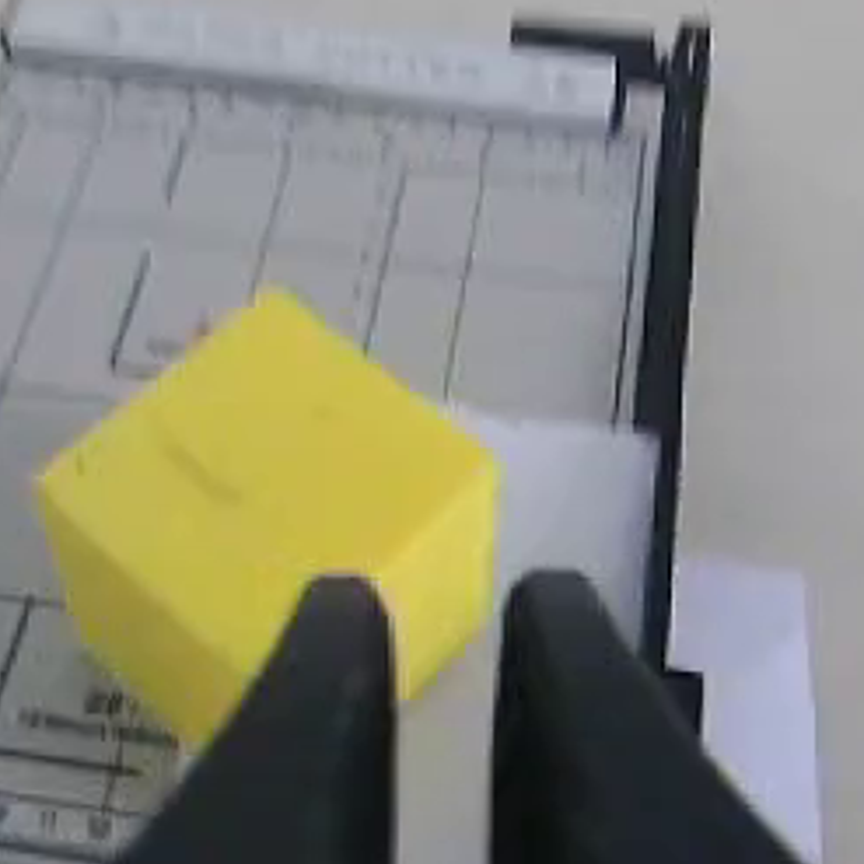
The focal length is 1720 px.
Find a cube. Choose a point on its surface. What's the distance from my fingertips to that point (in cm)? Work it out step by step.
Where the fingertips would meet: pixel (448, 703), depth: about 12.1 cm
Cube: pixel (274, 463), depth: about 31.5 cm
Forward = object depth - fingertip depth = 31.5 - 12.1 = 19.4 cm
Right of the fingertips: about -3.2 cm
Down from the fingertips: about 1.2 cm
Distance = sqrt(forward^2 + right^2 + down^2) = sqrt(19.4^2 + (-3.2)^2 + 1.2^2) = 19.7 cm
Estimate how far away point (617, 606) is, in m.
0.362
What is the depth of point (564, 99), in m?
0.446
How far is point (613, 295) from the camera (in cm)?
41.5
